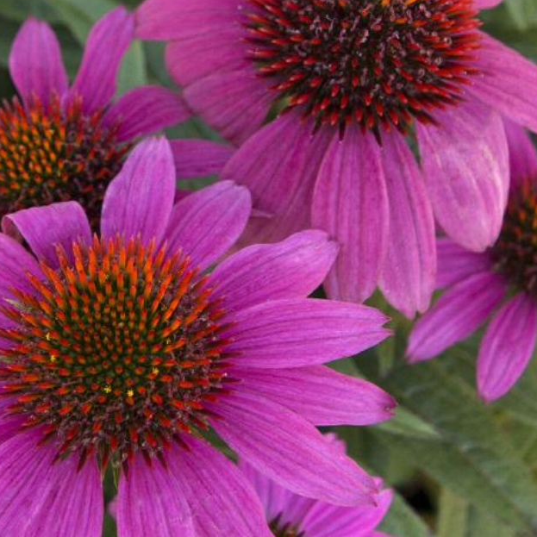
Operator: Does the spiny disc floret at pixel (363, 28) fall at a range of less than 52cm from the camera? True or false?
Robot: True.
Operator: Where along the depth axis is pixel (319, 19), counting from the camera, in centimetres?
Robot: Around 28.8cm.
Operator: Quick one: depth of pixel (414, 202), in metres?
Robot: Its depth is about 0.288m.
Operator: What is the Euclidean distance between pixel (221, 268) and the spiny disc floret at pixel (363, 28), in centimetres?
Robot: About 4.4cm.
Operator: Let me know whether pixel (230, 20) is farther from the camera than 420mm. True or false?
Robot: False.
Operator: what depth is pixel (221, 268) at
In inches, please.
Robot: I'd say 10.9in.
